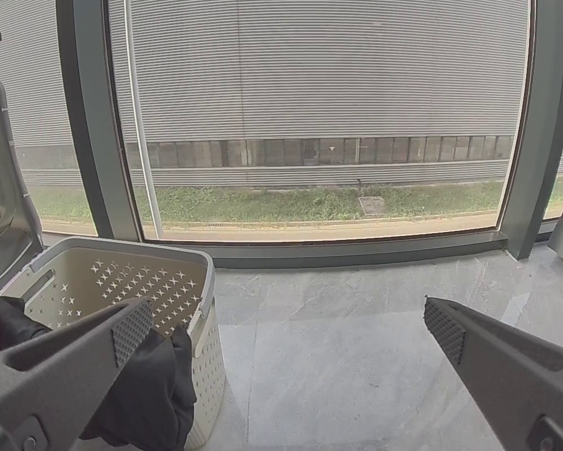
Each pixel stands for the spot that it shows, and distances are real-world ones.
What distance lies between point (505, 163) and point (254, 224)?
38.27 inches

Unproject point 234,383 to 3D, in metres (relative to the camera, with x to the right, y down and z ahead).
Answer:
(-0.109, 0.381, 0.686)

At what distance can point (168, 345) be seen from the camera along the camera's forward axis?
14.29 inches

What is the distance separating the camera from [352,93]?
0.81 metres

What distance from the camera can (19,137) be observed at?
0.86m

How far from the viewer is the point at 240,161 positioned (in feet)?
3.02

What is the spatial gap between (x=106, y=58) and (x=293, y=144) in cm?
65.2

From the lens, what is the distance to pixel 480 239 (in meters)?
1.04

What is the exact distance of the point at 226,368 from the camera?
723 mm

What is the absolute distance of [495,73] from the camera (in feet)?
2.49

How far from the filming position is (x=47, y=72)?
2.409 ft

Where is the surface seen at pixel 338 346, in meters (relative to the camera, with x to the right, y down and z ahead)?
(0.148, 0.323, 0.774)

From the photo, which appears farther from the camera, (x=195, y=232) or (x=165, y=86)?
(x=195, y=232)

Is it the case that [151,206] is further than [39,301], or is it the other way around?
[151,206]

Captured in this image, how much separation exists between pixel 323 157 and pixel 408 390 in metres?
0.69

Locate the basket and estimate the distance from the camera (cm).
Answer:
(110, 277), 61.7 cm

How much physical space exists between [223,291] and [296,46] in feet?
2.58
